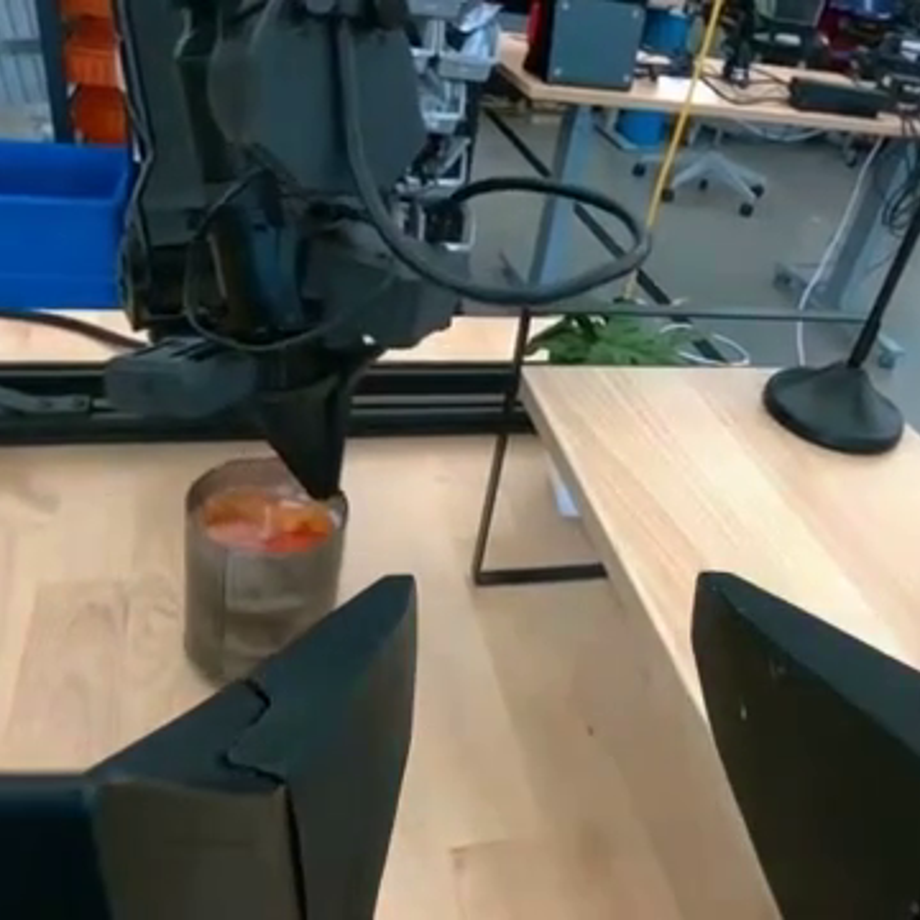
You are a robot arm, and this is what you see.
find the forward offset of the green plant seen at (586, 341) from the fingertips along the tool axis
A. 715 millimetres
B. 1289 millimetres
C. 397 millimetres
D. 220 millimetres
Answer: C
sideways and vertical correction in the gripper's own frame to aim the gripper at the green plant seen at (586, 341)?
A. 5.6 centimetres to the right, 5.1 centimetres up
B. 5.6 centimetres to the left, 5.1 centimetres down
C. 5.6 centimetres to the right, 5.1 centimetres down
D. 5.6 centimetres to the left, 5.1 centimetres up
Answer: C
